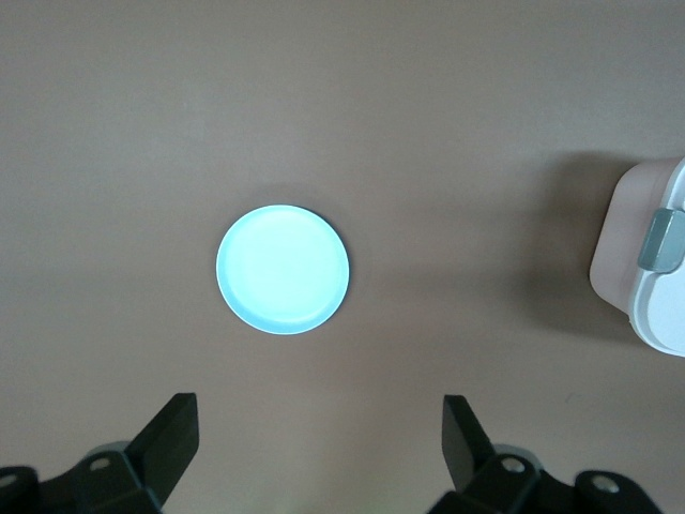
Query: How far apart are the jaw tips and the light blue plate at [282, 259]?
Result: About 0.438 m
